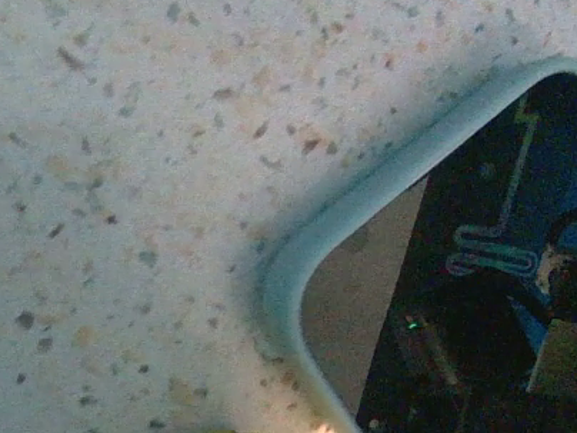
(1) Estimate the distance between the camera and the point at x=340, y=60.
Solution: 9.6 cm
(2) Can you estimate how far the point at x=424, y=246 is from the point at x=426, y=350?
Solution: 1.9 cm
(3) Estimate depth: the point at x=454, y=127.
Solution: 10.2 cm
